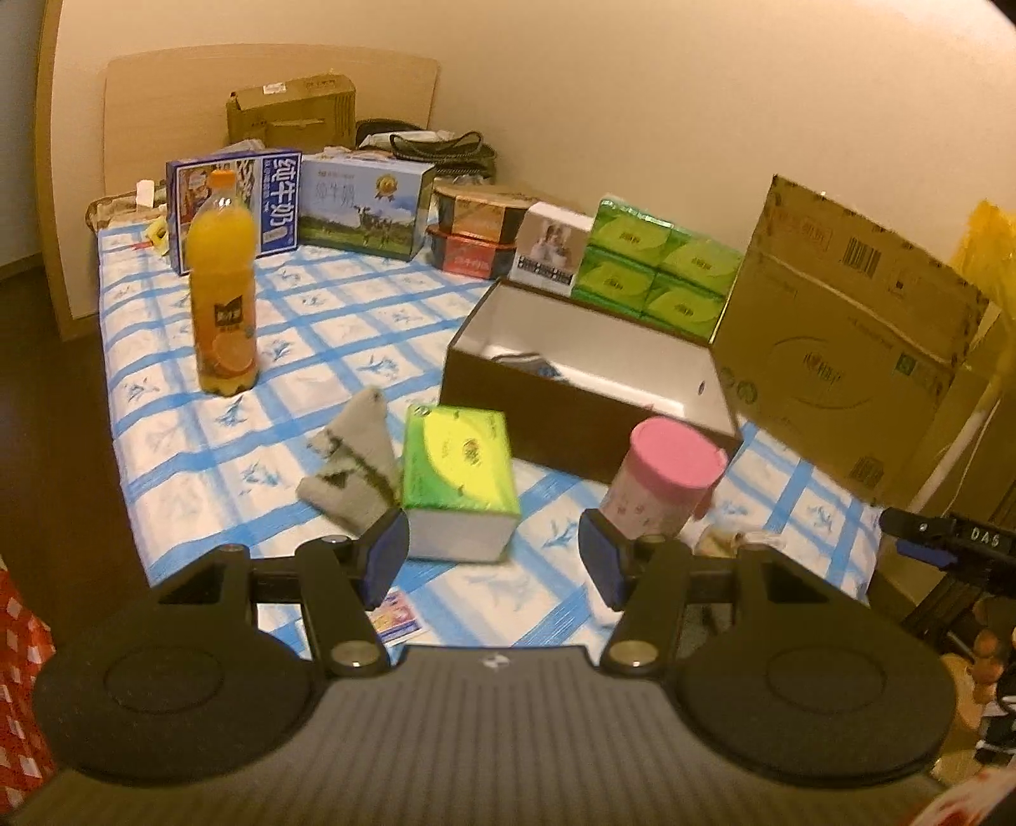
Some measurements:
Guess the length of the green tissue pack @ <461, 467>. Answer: 5.9 in
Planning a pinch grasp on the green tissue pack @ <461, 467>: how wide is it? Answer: 3.9 in
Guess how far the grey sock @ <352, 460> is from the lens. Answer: 16.2 in
